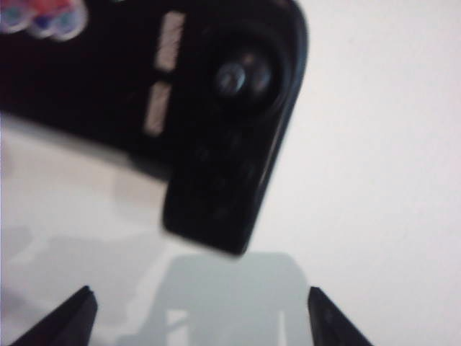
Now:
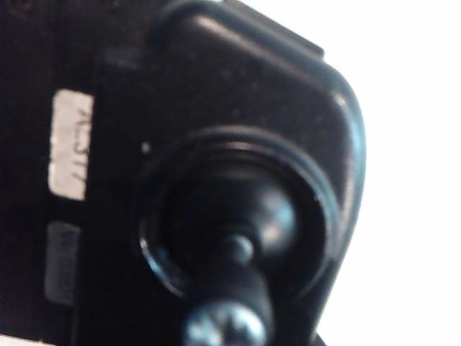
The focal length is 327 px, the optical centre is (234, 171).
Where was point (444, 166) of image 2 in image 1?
[382, 82]
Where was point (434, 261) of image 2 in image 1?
[378, 149]
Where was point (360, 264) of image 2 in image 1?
[329, 149]
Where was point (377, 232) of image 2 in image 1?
[340, 127]
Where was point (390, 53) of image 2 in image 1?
[347, 9]
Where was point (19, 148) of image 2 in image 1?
[144, 46]
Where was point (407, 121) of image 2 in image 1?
[357, 52]
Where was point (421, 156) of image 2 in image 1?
[367, 75]
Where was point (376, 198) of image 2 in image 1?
[339, 103]
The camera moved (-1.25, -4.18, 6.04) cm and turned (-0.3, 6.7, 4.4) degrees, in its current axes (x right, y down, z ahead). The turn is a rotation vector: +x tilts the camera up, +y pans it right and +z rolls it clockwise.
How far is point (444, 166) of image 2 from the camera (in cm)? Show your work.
Match in image 1: (382, 82)
Lens distortion: small
With the camera's turn undone = (382, 82) rotated by (0.3, -6.7, -4.4) degrees = (331, 75)
Shift in x = 331 - 444 = -113 px
Pixels from centre = 331 - 234 = 97 px
Depth = (focal length * move right - pixels from centre * move ahead) / shift = (327 * (-1.25) - 97 * 6.04) / (-113) = (-408.75 - 585.88) / (-113) = -994.63 / (-113) = 8.8 cm
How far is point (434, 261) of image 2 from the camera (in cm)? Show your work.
Match in image 1: (378, 149)
Lens distortion: small
With the camera's turn undone = (378, 149) rotated by (0.3, -6.7, -4.4) degrees = (332, 139)
Shift in y = 139 - 261 = -122 px
Pixels from centre = 139 - 171 = -32 px
Depth = (focal length * move down - pixels from centre * move ahead) / shift = (327 * (-4.18) - (-32) * 6.04) / (-122) = (-1366.86 - (-193.28)) / (-122) = -1173.58 / (-122) = 9.6 cm
